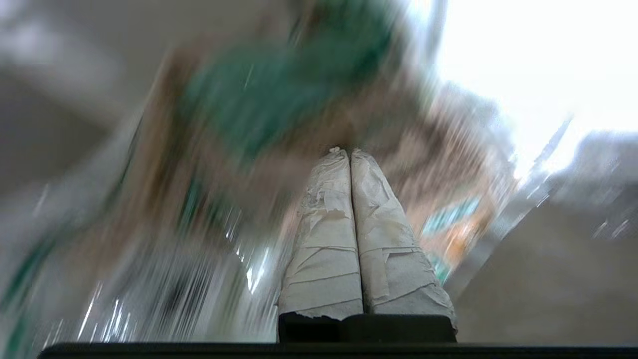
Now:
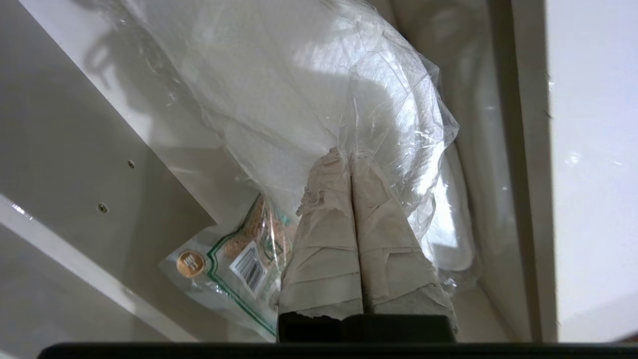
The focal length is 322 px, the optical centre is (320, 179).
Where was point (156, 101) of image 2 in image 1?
out of view
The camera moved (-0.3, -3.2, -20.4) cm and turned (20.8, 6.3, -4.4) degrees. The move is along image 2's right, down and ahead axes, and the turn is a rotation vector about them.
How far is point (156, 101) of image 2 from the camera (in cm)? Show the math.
Same point in image 1: out of view, so can't triangulate
Depth ≈ 28.4 cm
